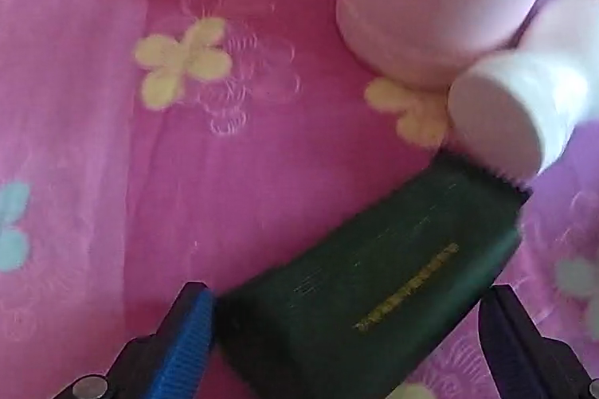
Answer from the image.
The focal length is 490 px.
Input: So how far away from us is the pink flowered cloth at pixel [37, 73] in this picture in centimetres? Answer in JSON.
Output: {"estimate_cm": 15.2}
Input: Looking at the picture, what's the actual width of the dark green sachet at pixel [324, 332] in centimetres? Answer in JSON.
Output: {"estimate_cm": 3.8}
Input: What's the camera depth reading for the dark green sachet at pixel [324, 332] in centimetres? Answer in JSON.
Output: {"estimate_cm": 10.4}
